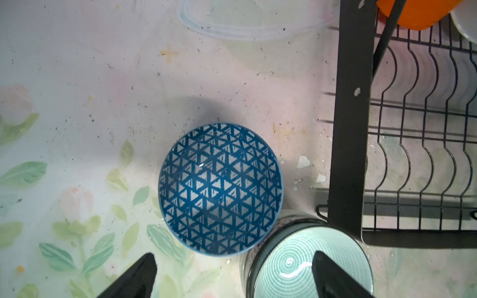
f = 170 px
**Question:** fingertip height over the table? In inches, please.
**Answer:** 5.3

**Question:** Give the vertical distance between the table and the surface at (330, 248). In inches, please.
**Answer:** 2.9

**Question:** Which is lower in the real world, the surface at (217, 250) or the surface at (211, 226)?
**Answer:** surface at (211, 226)

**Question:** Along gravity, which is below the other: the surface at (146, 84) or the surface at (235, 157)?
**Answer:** surface at (146, 84)

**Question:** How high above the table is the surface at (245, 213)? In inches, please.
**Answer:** 1.6

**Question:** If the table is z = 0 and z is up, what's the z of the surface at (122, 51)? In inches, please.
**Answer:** 0.0

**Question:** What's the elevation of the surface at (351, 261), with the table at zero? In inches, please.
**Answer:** 3.2

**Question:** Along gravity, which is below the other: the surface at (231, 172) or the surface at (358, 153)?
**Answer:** surface at (231, 172)

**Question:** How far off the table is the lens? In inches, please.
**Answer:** 9.0

